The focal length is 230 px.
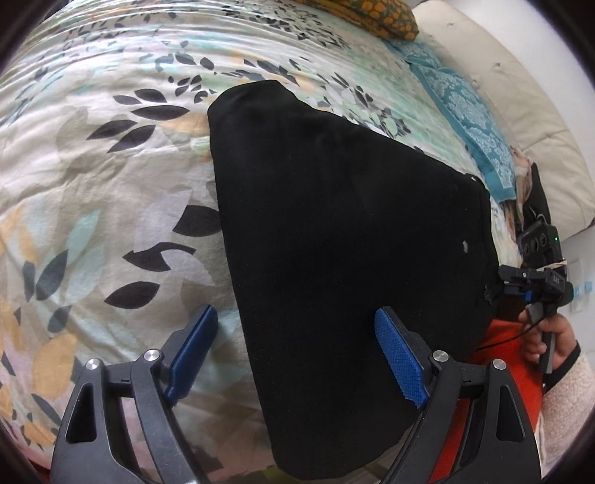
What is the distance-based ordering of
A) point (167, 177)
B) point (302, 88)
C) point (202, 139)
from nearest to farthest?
point (167, 177) < point (202, 139) < point (302, 88)

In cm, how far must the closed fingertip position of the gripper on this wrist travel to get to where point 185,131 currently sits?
14.5

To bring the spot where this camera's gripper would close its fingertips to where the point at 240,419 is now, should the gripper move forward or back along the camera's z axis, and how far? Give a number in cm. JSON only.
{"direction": "back", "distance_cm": 3.3}

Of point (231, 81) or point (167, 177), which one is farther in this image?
point (231, 81)

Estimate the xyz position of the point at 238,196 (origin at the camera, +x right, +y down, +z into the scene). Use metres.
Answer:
(-0.031, -0.028, 0.122)

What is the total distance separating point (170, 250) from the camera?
0.373 ft

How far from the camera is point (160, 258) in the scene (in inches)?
4.32

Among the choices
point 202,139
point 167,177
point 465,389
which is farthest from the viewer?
point 202,139

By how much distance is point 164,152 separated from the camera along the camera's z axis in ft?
0.422

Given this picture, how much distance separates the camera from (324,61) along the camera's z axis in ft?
1.015

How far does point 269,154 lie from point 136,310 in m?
0.117

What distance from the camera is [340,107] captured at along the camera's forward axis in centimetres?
25.5

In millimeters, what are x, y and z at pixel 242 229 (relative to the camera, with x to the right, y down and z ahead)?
(-28, -9, 119)

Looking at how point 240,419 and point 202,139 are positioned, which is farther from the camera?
point 202,139

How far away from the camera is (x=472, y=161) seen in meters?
0.535

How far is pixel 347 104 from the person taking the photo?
0.884 ft

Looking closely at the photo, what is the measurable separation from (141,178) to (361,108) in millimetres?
302

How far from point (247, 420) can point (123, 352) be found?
76mm

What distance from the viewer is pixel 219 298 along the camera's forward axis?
118mm

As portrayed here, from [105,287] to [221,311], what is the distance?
0.220 feet

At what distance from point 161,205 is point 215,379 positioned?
103 mm

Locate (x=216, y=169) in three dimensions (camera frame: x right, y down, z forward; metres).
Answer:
(-0.048, -0.047, 0.128)

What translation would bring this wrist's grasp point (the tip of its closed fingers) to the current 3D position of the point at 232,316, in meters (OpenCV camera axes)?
(-0.034, 0.003, -0.013)

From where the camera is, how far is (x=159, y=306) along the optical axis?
0.101 meters

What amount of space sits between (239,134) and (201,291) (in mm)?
98

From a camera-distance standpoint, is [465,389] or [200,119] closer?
[465,389]

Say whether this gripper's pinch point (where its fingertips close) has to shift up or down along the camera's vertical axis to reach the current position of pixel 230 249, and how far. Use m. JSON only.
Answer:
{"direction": "up", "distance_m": 0.033}
